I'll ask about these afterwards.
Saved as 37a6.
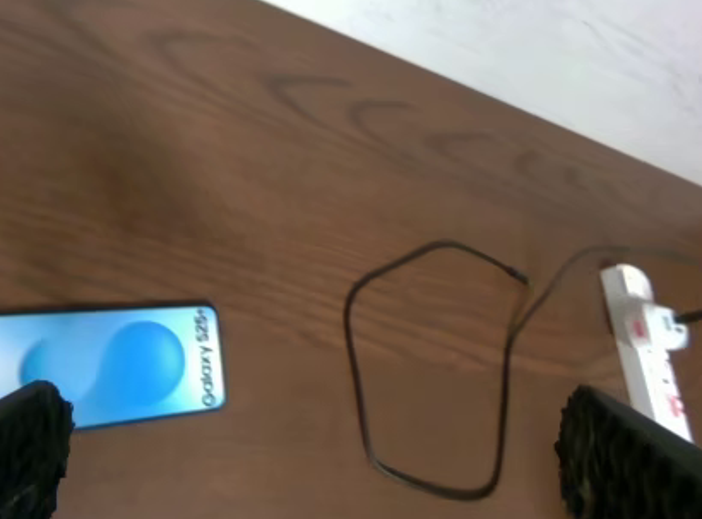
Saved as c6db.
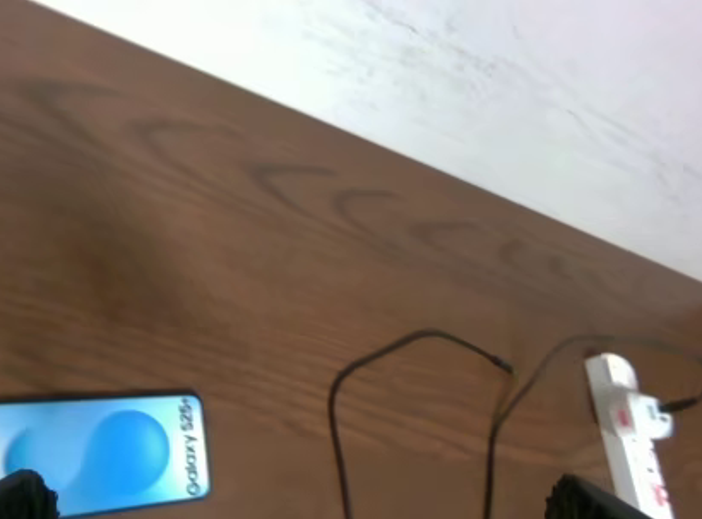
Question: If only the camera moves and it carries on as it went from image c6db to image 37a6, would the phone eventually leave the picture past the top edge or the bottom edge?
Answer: The top edge.

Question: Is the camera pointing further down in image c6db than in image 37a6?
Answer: No.

